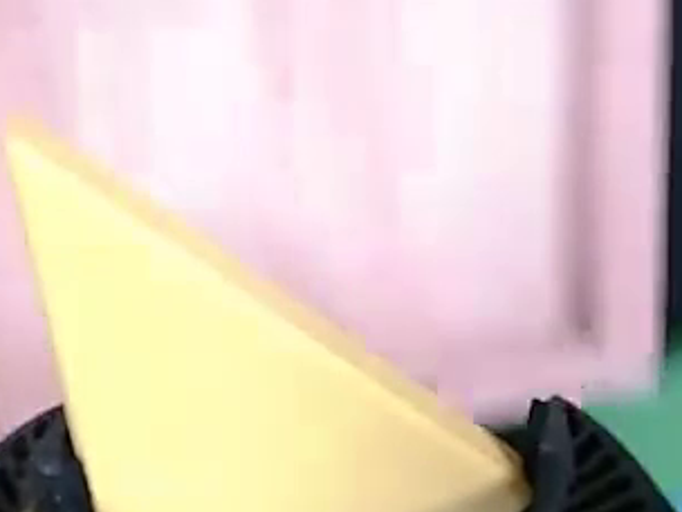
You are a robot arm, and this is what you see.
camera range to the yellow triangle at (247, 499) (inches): 4.6
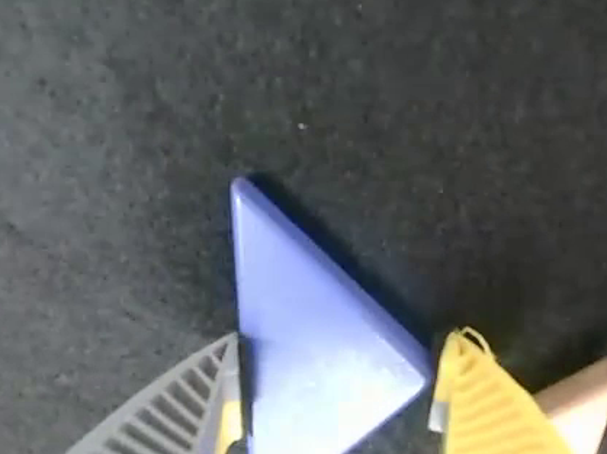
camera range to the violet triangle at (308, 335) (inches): 4.3
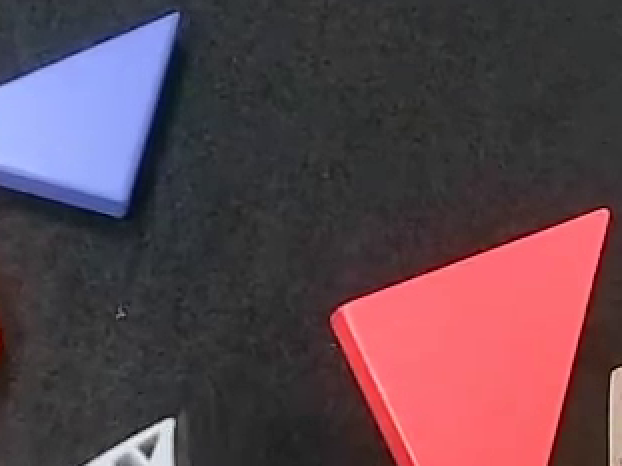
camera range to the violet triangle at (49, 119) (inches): 7.3
